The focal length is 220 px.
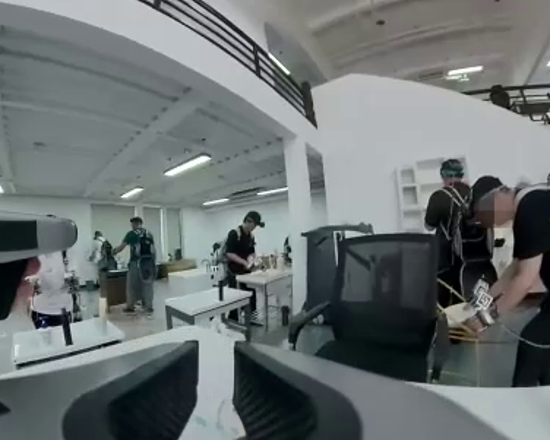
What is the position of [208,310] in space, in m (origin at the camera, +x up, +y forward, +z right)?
(-0.732, 1.624, -0.511)

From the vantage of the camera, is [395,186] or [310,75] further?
[310,75]

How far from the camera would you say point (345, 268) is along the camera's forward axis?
45.42 inches

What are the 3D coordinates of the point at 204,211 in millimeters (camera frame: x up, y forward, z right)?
(300, 6813, -2243)

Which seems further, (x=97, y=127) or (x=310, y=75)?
(x=310, y=75)

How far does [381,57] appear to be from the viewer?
20.266ft

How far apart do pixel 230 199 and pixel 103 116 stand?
189.34 inches

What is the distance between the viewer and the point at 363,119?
11.928 feet

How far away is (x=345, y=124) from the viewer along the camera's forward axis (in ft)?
12.446

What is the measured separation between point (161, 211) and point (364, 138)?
5.887 metres

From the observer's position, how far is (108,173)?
3731 millimetres

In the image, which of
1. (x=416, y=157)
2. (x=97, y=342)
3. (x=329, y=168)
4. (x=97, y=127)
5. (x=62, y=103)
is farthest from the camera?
(x=329, y=168)

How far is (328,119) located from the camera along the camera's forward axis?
3965 millimetres

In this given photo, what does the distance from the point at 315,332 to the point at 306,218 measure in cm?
151.0

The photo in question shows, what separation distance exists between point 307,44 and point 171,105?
4.378 m

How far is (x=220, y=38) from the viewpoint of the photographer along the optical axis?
7.329 feet

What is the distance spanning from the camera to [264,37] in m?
3.494

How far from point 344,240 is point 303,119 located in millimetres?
2939

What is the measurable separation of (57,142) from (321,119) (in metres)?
4.533

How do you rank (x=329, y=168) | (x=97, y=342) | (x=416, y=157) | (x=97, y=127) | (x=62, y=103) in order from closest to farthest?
(x=97, y=342) → (x=62, y=103) → (x=97, y=127) → (x=416, y=157) → (x=329, y=168)

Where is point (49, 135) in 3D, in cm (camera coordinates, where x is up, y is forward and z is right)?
(134.2, 204.5, -314.1)

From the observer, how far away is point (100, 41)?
98.9 cm

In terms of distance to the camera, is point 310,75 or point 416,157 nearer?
point 416,157
